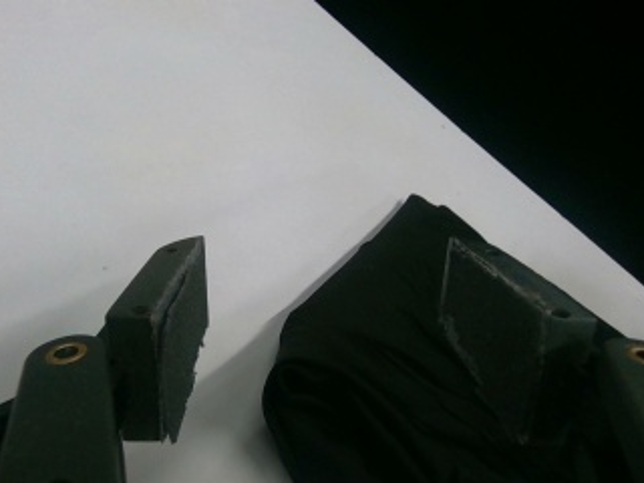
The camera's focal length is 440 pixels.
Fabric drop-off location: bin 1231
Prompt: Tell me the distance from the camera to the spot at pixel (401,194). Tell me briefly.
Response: Roughly 29.5 centimeters.

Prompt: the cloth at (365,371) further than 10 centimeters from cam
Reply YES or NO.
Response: YES

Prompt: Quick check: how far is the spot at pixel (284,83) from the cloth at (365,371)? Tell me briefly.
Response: Roughly 21.7 centimeters.

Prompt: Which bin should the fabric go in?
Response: Bin 1231

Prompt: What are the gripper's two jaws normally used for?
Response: Grasping and holding objects

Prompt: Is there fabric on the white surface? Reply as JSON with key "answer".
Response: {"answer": "yes"}

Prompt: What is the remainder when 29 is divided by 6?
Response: The remainder is 5.

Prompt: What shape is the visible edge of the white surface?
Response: The visible edge of the white surface is a straight line.

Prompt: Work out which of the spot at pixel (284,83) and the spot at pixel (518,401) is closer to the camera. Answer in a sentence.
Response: That's the spot at pixel (518,401).

